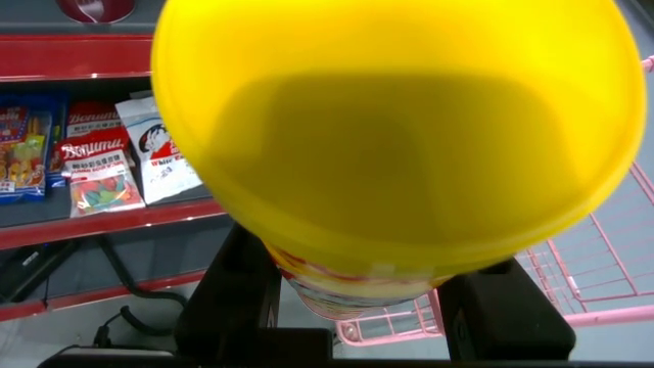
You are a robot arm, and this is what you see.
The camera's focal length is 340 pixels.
1. Hey, which is nearer the camera, the surface at <58, 44> or the surface at <97, 276>? Use a full sentence.
The nearer to the camera, of the surface at <58, 44> and the surface at <97, 276>, is the surface at <58, 44>.
2. Hey, which is nearer the camera, the surface at <40, 275> or the surface at <41, 94>? Use a full sentence.
The nearer to the camera, of the surface at <40, 275> and the surface at <41, 94>, is the surface at <41, 94>.
3. Hey, which is nearer the camera, the surface at <170, 320> or the surface at <52, 49>? Use a full sentence.
The nearer to the camera, of the surface at <170, 320> and the surface at <52, 49>, is the surface at <52, 49>.
4. how far away is the surface at <170, 320> from the surface at <40, 275>
Use a full sentence.
The vector from the surface at <40, 275> to the surface at <170, 320> has a length of 36.4 centimeters.
5. What's the length of the vector from the surface at <41, 94> to the surface at <53, 299>? Use a full sentence.
The distance separating the surface at <41, 94> and the surface at <53, 299> is roughly 57.8 centimeters.
6. Measure the surface at <58, 44> to the surface at <52, 49>, straight line. Use a full sentence.
Measured in 3D, the distance from the surface at <58, 44> to the surface at <52, 49> is 0.8 centimeters.
